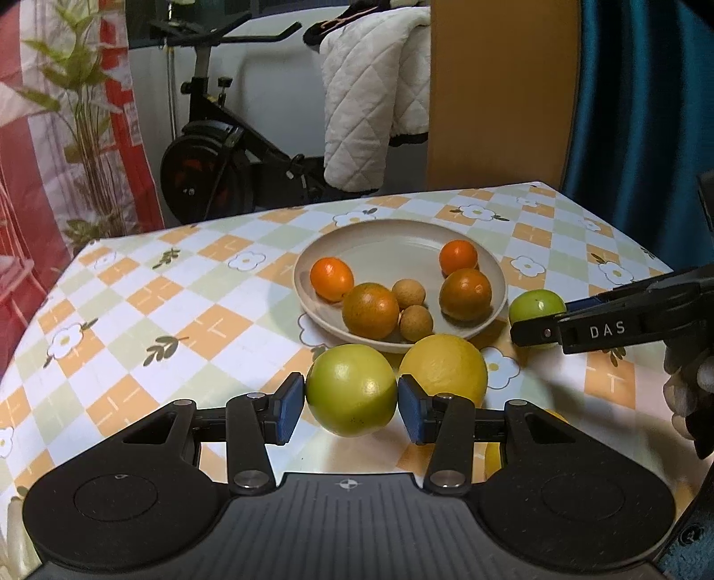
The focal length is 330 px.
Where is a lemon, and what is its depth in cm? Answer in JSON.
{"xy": [445, 363], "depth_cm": 18.5}
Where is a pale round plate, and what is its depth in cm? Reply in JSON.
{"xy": [383, 252], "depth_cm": 35.9}
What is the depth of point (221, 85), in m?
0.925
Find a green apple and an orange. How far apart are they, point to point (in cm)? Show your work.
Green apple: at (350, 383), depth ~ 14.1 cm
Orange: at (330, 276), depth ~ 28.9 cm
Gap in the image plane ~ 5.9 cm
Depth gap = 28.9 - 14.1 = 14.8 cm
Straight-line distance = sqrt(gap in the image plane**2 + depth gap**2) = sqrt(5.9**2 + 14.8**2) = 15.9 cm
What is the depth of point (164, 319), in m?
0.298
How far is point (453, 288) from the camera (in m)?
0.261
